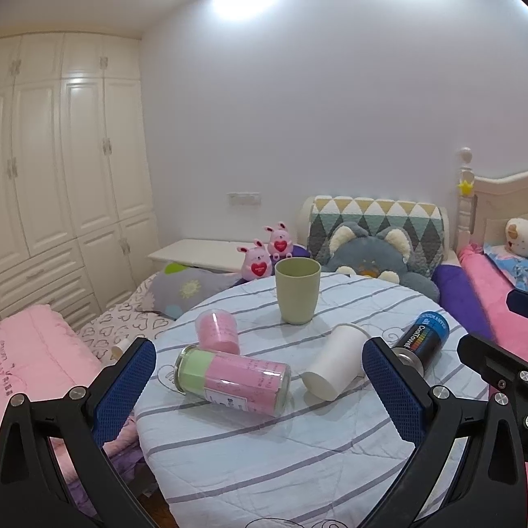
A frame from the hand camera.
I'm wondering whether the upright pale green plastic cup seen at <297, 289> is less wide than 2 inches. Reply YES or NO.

NO.

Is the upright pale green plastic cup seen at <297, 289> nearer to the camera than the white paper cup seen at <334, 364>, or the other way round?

The white paper cup.

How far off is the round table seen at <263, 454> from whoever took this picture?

Approx. 21.4 centimetres.

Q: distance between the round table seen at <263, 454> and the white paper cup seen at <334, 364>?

Approx. 13.2 centimetres.

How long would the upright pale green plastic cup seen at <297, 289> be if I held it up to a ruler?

Approx. 12.2 centimetres.

